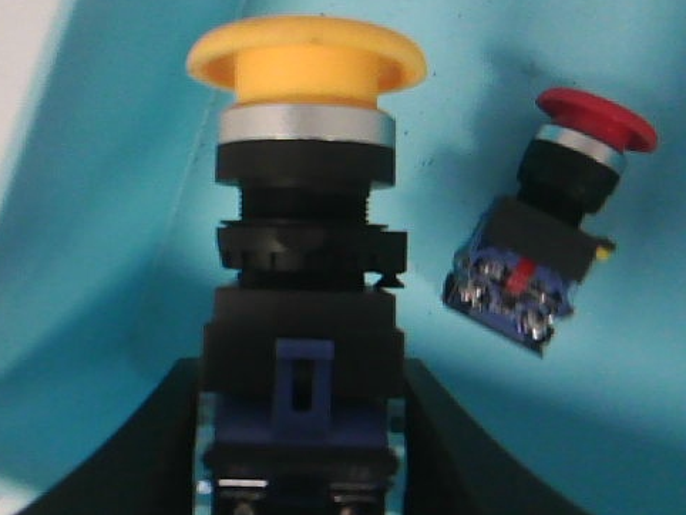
How far from the camera would you say the spot at pixel (224, 317) is?
(1) 10 centimetres
(2) 5 centimetres
(1)

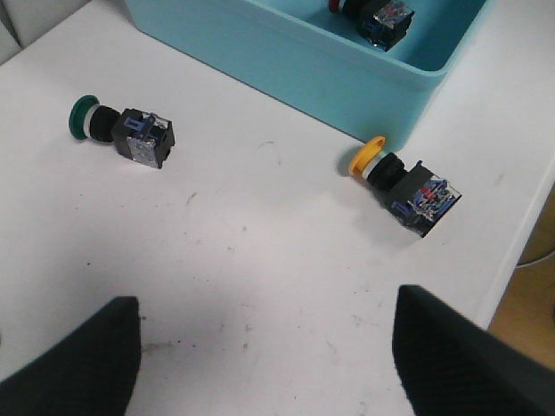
How far from the camera would you say the spot at pixel (493, 57) is?
(1) 43 centimetres
(2) 81 centimetres
(1)

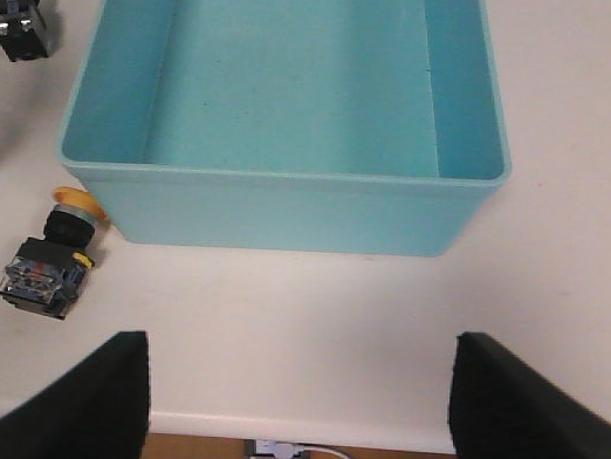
How far from the camera would you say the spot at pixel (15, 116) is?
(1) 44 centimetres
(2) 93 centimetres
(3) 21 centimetres
(1)

